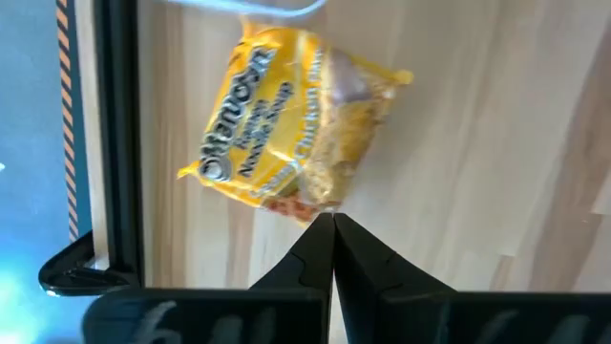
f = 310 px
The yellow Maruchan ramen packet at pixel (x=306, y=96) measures 10.4cm across.
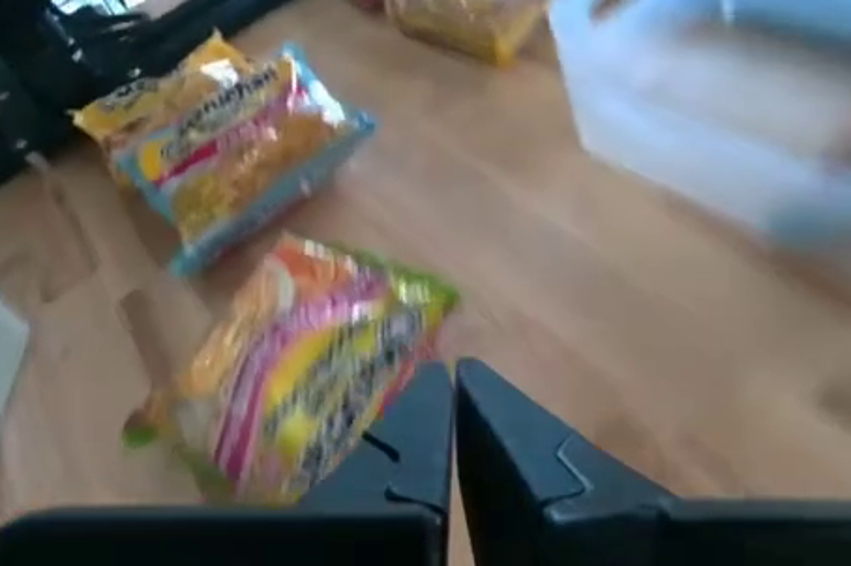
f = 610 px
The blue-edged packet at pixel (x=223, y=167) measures 12.8cm across.
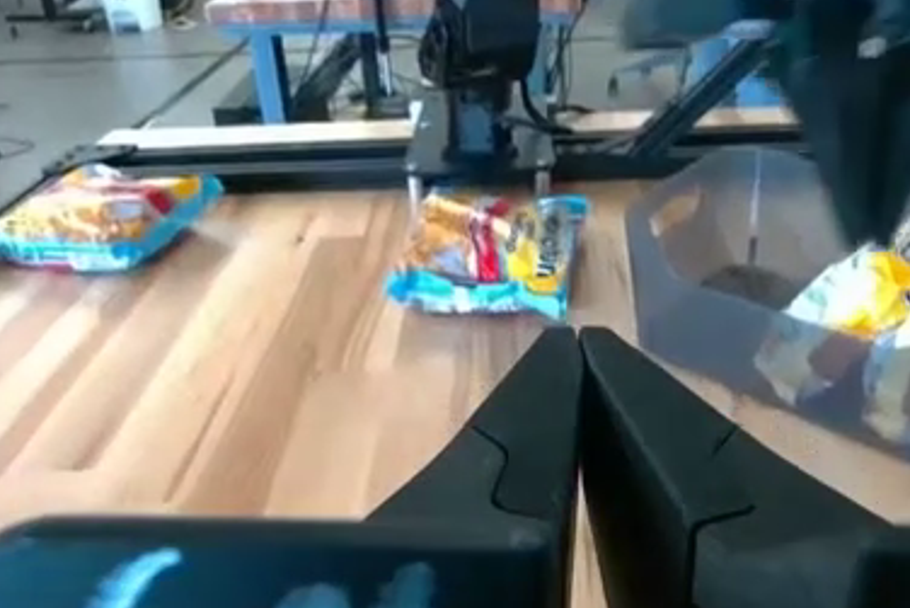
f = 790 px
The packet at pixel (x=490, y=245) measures 10.5cm across.
